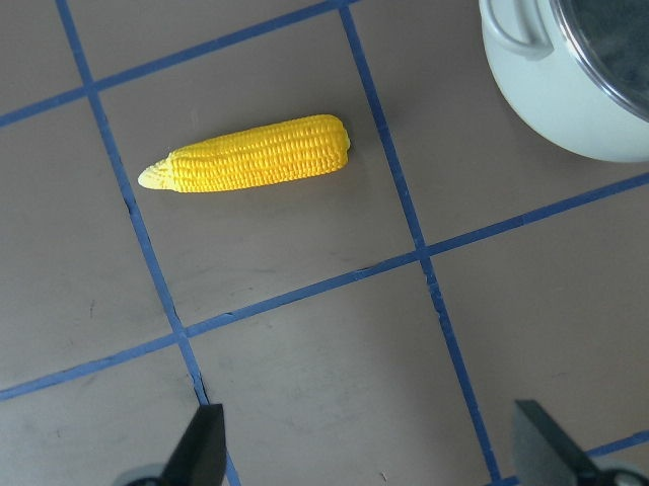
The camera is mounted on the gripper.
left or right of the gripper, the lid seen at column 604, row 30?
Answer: Right.
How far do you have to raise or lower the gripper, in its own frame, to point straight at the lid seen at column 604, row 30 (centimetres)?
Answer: Up by 17.6 centimetres.
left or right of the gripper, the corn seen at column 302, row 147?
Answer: Left.
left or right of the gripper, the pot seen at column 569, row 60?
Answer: Right.
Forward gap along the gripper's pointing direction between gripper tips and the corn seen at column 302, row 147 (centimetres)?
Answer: 23.4 centimetres.
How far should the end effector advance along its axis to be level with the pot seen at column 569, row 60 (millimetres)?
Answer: 159 millimetres.
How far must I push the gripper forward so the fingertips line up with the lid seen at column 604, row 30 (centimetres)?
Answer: 14.8 centimetres.
